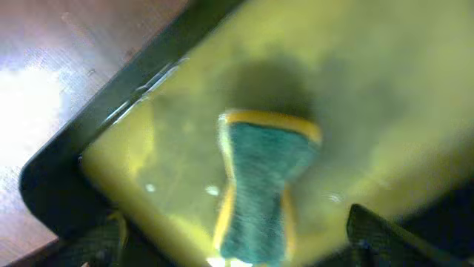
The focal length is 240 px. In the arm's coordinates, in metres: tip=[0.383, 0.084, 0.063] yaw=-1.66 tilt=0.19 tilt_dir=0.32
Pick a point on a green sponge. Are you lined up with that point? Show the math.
Green sponge: at (263, 178)
Going straight down, the gripper lands at: (241, 173)
Gap right in the image ≈ 0.012 m
Gap up in the image ≈ -0.002 m
Image right, in the arm's axes = (cos(yaw), sin(yaw)) = (cos(-1.66), sin(-1.66)) = (-0.089, -0.996)
Image up, in the arm's axes = (-sin(yaw), cos(yaw)) = (0.996, -0.089)
Move = gap right × image right + gap up × image up = 0.012 × (-0.089, -0.996) + (-0.002) × (0.996, -0.089) = (-0.003, -0.012) m
New position = tip + move = (0.383, 0.084) + (-0.003, -0.012) = (0.380, 0.072) m
Length of the move = √((-0.003)² + (-0.012)²) = 0.012 m
Lined up (within 0.02 m)? 0.012 < 0.02, so yes
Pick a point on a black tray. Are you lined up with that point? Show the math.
Black tray: at (111, 111)
Going straight down, the gripper lands at: (241, 173)
Gap right in the image ≈ -0.081 m
Gap up in the image ≈ 0.031 m
Image right, in the arm's axes = (cos(yaw), sin(yaw)) = (cos(-1.66), sin(-1.66)) = (-0.089, -0.996)
Image up, in the arm's axes = (-sin(yaw), cos(yaw)) = (0.996, -0.089)
Move = gap right × image right + gap up × image up = -0.081 × (-0.089, -0.996) + 0.031 × (0.996, -0.089) = (0.038, 0.078) m
New position = tip + move = (0.383, 0.084) + (0.038, 0.078) = (0.421, 0.162) m
Length of the move = √(0.038² + 0.078²) = 0.087 m
Lined up (within 0.02 m)? 0.087 ≥ 0.02, so no
